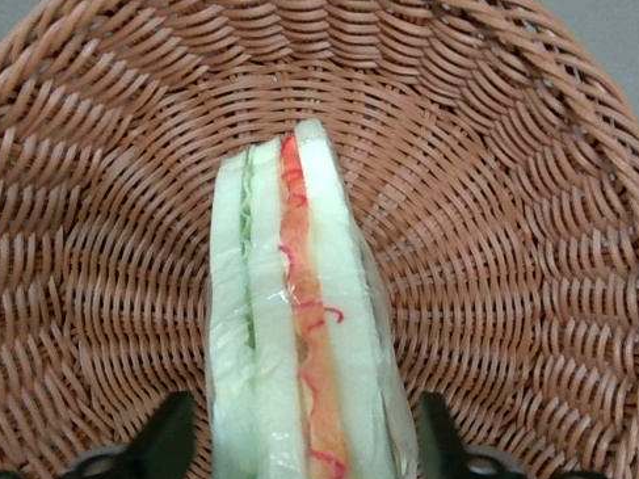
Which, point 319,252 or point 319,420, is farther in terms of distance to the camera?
point 319,252

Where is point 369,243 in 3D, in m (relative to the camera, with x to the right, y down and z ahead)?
(0.022, 0.002, 0.225)

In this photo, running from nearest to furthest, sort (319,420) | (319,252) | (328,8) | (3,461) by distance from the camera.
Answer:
(319,420) → (319,252) → (328,8) → (3,461)

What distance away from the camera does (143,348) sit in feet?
0.78

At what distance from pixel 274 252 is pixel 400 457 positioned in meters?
0.07

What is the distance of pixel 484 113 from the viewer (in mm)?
205

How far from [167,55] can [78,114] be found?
43 mm

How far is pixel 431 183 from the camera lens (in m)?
0.22

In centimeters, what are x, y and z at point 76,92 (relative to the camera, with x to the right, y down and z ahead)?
(-9.3, -5.6, 20.1)

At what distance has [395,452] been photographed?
0.431 ft

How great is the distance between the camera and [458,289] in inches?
8.78

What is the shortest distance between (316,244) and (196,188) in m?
0.09

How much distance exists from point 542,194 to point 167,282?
6.61 inches

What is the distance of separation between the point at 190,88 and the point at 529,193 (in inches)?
5.90

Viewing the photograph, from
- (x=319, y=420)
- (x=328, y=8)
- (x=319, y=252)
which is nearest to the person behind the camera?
(x=319, y=420)

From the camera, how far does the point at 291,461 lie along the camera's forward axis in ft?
0.41

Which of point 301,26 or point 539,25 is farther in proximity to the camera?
point 301,26

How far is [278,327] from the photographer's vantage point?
0.15 metres

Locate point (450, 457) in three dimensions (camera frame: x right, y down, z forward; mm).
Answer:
(30, 50, 114)

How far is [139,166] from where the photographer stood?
22.7 cm

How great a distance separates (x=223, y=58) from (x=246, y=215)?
7.8 cm

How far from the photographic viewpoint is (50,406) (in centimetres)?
23.2

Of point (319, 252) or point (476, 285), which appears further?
point (476, 285)
